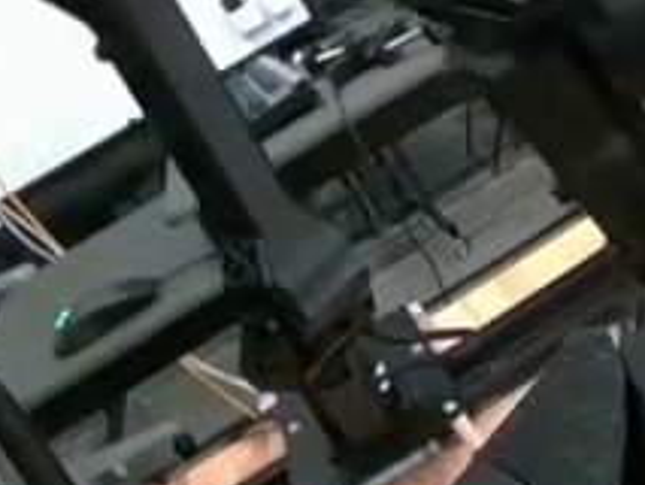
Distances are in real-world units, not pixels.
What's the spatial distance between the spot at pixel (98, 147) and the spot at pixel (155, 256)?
2108 mm
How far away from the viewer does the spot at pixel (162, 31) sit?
569 mm
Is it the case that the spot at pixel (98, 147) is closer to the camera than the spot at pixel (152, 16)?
nope
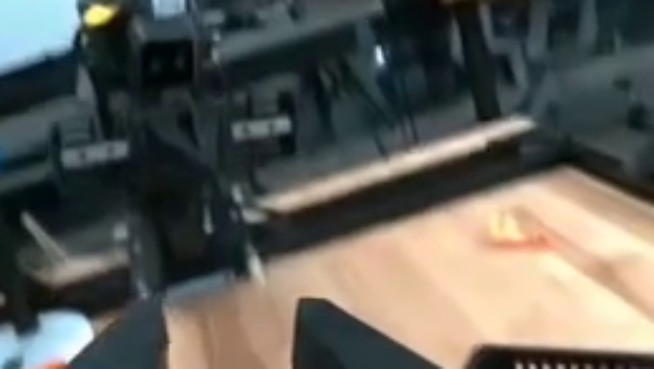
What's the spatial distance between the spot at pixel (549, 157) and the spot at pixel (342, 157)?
2970 mm
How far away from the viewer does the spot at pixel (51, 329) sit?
680 mm
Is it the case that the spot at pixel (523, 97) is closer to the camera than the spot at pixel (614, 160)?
nope
